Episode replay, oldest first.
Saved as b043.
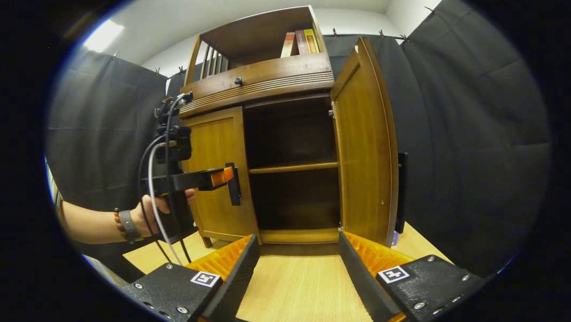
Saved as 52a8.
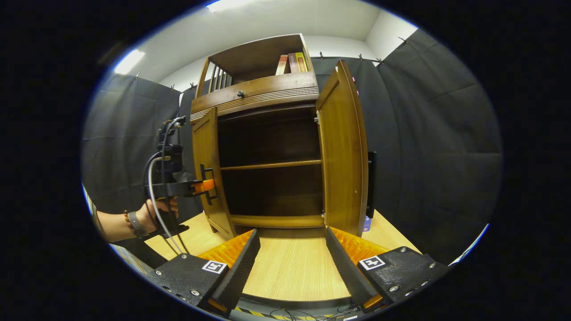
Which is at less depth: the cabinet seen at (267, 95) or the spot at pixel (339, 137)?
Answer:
the spot at pixel (339, 137)
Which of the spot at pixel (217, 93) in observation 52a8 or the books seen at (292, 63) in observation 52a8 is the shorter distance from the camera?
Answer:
the spot at pixel (217, 93) in observation 52a8
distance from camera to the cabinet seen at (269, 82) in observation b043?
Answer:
~47.8 centimetres
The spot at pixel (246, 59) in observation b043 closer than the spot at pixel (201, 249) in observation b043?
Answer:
no
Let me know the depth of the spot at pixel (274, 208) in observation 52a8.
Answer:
~84.8 centimetres
